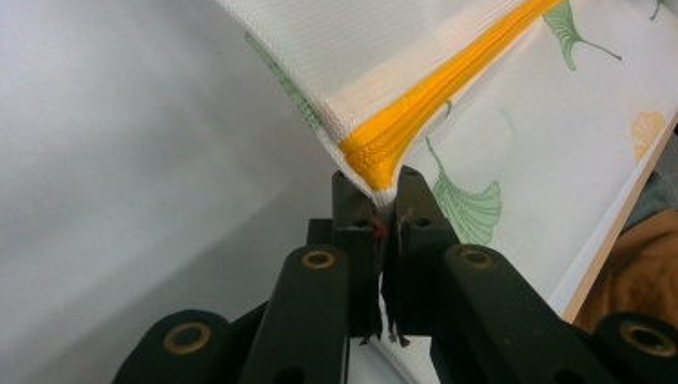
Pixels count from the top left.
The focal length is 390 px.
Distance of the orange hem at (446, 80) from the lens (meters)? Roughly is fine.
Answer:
Its depth is about 0.15 m.
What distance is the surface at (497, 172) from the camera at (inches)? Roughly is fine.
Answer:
About 6 in from the camera.
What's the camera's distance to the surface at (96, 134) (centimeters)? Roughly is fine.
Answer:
About 11 cm from the camera.
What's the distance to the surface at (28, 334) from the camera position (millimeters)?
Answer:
I'd say 88 mm.
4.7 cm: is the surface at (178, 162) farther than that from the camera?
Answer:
yes
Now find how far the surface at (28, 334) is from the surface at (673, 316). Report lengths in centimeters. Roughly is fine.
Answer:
Around 35 cm, point to point.
